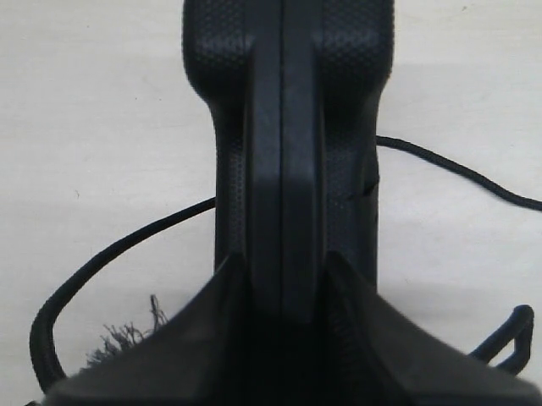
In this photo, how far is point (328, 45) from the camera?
0.109m

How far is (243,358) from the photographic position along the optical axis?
102 mm

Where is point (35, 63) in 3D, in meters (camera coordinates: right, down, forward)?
(-0.199, -0.105, 0.358)

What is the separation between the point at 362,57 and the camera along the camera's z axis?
0.362 feet

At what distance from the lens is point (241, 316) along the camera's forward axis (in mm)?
98

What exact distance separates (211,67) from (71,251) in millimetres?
277

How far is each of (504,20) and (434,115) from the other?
3.48 inches

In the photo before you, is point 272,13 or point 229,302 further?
point 272,13

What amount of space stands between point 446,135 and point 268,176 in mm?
249

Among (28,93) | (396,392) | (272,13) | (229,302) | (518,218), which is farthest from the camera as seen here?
(28,93)

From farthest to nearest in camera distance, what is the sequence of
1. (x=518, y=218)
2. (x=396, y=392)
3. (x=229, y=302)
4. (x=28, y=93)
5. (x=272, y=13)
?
1. (x=28, y=93)
2. (x=518, y=218)
3. (x=272, y=13)
4. (x=229, y=302)
5. (x=396, y=392)

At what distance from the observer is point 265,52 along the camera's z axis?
0.359ft

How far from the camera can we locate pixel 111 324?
12.86 inches

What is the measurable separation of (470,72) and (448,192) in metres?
0.092

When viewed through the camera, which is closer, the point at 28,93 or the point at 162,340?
the point at 162,340

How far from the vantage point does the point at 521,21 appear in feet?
1.034

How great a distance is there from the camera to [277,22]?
0.110 m

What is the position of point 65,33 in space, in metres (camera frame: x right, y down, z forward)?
(-0.173, -0.130, 0.358)

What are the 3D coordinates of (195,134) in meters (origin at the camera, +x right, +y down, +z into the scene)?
(-0.060, -0.042, 0.335)

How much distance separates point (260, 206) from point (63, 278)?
28.9 cm

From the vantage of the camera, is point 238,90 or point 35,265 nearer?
point 238,90

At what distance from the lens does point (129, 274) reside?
0.329 meters

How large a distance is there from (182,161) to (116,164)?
55 mm
